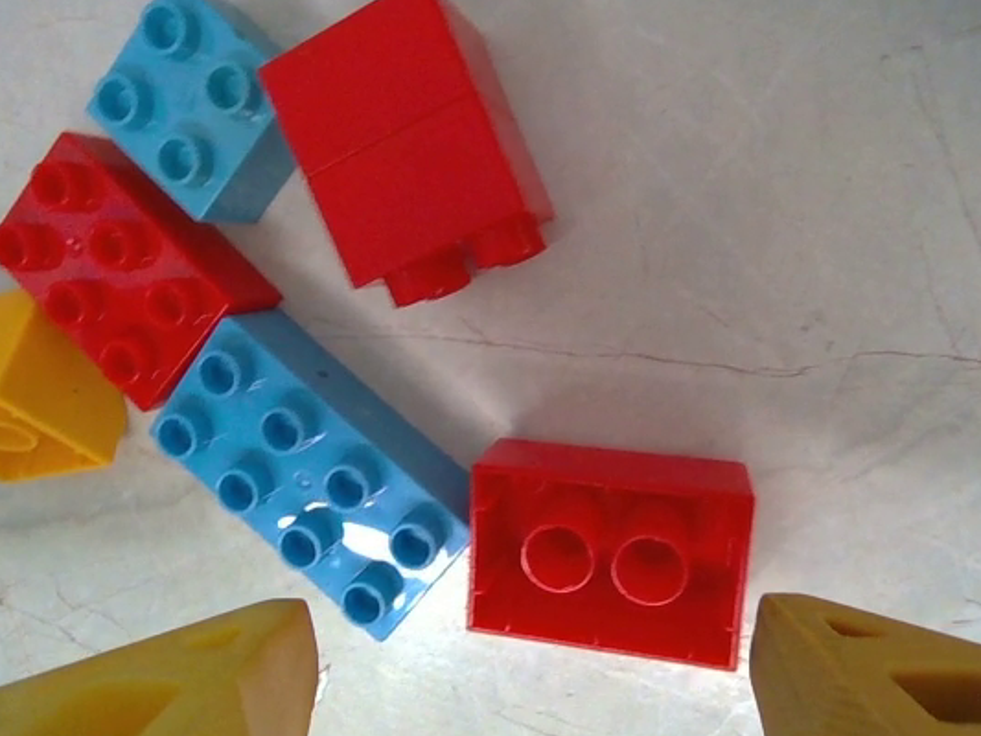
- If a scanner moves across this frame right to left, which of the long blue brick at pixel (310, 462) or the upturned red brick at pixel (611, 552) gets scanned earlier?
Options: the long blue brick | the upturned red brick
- the upturned red brick
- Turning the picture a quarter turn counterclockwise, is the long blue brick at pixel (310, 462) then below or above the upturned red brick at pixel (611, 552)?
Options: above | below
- below
